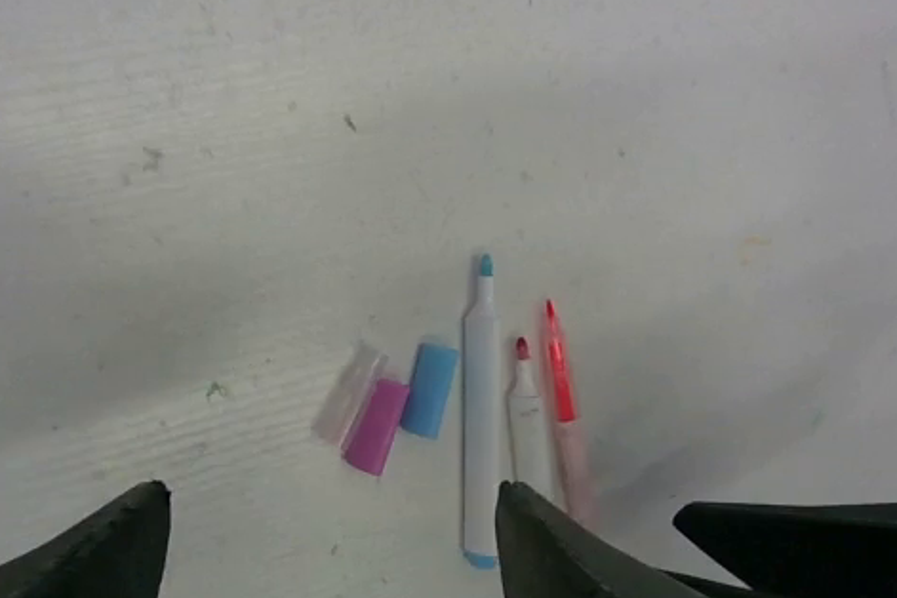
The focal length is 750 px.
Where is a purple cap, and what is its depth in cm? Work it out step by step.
Position in the image: (378, 425)
Endpoints: (360, 468), (392, 379)
Span in pixels = sqrt((392 - 360)^2 + (468 - 379)^2) = 95 px
Physical span ≈ 3.1 cm
Depth = focal length * physical span / span in pixels = 750 * 3.1 / 95 = 24.5 cm
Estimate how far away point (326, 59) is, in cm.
21.4
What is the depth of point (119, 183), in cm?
19.7
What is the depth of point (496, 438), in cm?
26.1
